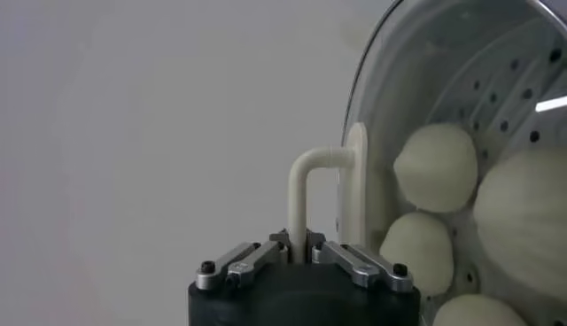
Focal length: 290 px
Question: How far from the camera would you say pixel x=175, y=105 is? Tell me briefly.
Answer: Its depth is about 52.9 cm.

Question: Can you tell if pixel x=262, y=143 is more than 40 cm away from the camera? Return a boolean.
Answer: True

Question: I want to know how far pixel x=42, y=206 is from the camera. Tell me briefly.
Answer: Estimated at 51.1 cm.

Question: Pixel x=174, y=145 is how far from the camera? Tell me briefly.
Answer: Maybe 52.4 cm.

